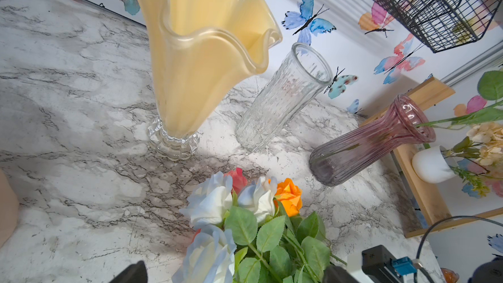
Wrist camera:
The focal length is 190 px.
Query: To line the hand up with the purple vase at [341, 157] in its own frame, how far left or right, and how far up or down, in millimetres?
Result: 232 mm to the right / 81 mm down
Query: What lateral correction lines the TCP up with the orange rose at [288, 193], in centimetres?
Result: 8.4 cm to the right
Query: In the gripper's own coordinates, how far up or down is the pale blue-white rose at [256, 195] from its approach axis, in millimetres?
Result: 45 mm down
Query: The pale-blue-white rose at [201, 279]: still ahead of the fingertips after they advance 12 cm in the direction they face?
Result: no
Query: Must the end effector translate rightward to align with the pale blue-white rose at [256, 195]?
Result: yes
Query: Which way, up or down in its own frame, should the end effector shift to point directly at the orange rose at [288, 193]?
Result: down
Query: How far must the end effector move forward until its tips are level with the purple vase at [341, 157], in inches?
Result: 12.2 in
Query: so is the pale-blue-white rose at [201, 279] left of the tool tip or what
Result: yes
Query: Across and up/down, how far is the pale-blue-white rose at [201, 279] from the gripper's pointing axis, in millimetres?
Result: 29 mm to the left / 75 mm down
